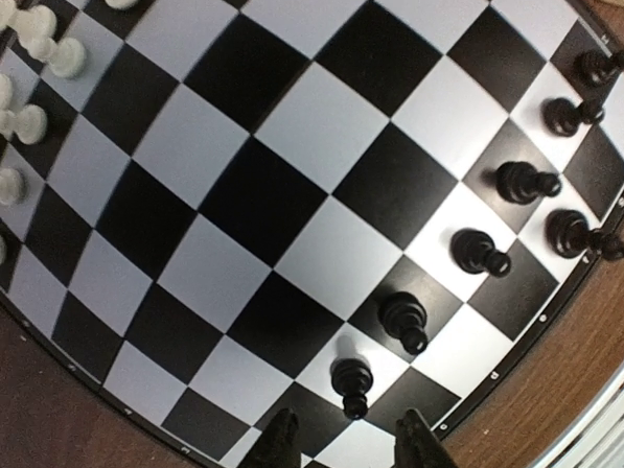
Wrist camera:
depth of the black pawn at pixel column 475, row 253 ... 11 centimeters.
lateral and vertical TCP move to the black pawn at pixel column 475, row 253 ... Right by 4 centimeters; up by 4 centimeters.
